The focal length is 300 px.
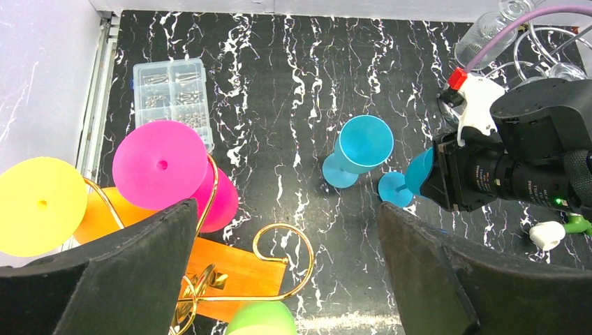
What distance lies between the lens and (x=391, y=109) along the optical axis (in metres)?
0.657

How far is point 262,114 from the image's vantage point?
2.064ft

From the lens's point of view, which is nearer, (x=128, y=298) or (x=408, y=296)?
(x=128, y=298)

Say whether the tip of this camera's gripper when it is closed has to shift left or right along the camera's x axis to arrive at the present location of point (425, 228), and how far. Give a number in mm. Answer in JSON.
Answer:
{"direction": "right", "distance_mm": 49}

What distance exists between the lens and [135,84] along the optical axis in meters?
0.581

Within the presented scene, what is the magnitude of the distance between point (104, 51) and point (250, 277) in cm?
59.4

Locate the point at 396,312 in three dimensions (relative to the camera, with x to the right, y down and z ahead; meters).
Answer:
(0.194, 0.259, 0.547)

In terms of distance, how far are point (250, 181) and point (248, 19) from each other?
0.383 metres

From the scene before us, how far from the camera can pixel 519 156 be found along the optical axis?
0.265 meters

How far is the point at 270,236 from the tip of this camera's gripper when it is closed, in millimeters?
430

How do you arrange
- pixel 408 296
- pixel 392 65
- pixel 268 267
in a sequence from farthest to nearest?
pixel 392 65 > pixel 268 267 > pixel 408 296

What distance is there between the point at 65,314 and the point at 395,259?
0.359 feet

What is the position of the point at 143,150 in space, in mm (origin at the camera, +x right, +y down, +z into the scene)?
(-120, -16, 244)

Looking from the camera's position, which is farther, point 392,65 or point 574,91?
point 392,65

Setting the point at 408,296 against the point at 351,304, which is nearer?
the point at 408,296

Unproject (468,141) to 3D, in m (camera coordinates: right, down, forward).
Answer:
(0.204, -0.033, 0.343)

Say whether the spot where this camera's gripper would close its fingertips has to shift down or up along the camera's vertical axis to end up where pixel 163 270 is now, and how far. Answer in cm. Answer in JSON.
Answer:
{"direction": "down", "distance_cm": 1.9}

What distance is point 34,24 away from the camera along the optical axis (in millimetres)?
504

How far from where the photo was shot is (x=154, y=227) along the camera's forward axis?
104 mm

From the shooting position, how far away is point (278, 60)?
26.25 inches

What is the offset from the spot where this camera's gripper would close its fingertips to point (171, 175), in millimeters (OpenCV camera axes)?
(-92, -14, 90)

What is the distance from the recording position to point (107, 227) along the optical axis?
27.3cm

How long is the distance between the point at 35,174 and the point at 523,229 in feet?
2.564

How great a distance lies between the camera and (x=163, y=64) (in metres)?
0.595

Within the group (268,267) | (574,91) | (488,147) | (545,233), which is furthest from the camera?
(545,233)

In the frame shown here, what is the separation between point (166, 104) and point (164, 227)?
526mm

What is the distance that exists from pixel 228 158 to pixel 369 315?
1.292 feet
